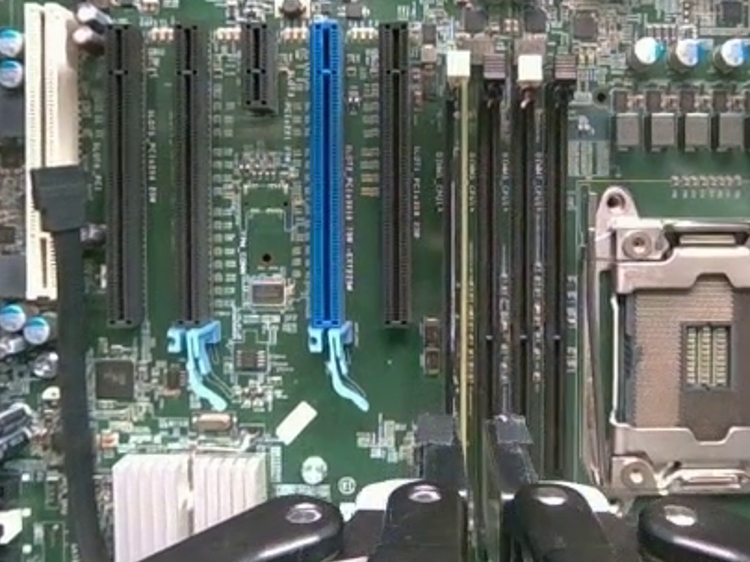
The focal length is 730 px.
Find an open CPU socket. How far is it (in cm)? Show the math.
Position in the image: (706, 344)
Edge pixels: (705, 222), (708, 493)
Span in the image = sqrt((708 - 705)**2 + (493 - 222)**2) = 271 px
True span ~ 8.4 cm
Depth = focal length * true span / span in the image = 730 * 8.4 / 271 = 22.6 cm
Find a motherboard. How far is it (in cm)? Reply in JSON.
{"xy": [264, 370], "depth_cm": 22.6}
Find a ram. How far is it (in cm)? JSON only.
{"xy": [474, 258], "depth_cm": 22.4}
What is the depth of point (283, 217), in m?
0.226
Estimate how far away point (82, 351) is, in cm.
21.6
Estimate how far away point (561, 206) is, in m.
0.224
